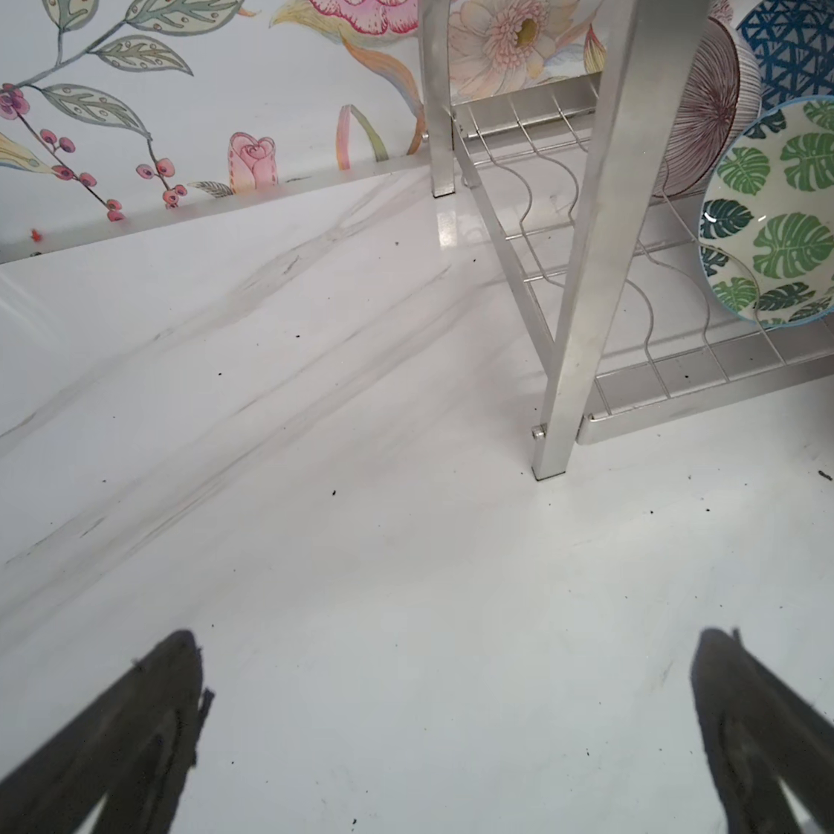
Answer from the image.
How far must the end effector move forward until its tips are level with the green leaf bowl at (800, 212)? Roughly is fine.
Around 28 cm forward.
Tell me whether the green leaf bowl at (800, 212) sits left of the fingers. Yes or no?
no
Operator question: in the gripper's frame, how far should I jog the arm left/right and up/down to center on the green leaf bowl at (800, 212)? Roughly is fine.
Move the gripper 24 cm right and 3 cm up.
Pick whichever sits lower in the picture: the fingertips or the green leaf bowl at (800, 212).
The fingertips are lower in the picture.
